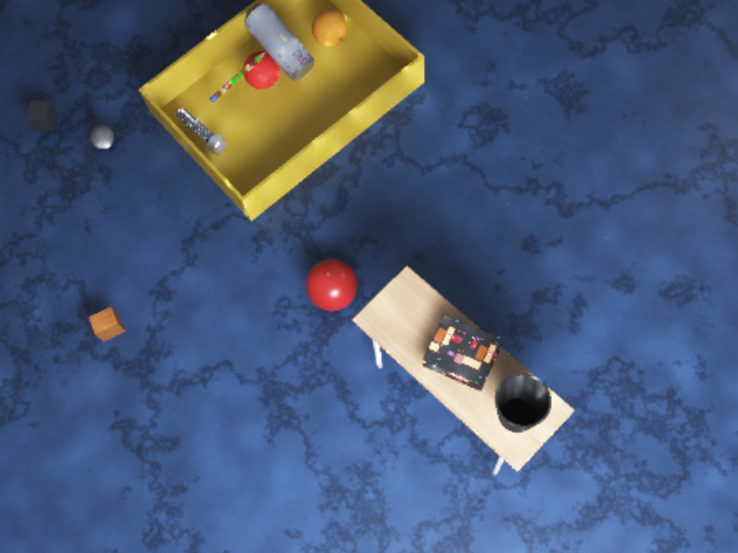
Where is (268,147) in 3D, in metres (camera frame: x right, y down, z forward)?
(-0.179, -0.228, 1.506)

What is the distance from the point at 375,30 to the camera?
5.058 ft

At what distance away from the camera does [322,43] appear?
1549 mm

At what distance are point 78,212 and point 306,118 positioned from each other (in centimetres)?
43.8

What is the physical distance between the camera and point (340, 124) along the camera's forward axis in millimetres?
1436

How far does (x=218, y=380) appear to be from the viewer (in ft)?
4.442

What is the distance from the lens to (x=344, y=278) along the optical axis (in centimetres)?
133.0

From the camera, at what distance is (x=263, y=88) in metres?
1.525

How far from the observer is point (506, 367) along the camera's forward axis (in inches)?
44.78

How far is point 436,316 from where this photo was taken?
117.1 centimetres

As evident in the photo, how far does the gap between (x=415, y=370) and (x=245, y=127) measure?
0.617 metres

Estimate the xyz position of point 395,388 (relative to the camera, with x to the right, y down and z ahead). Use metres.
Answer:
(0.041, 0.176, 1.330)

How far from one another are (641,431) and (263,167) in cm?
75.8

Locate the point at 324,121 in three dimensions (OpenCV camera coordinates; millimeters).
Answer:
(-80, -276, 1519)

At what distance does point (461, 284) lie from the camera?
4.556ft
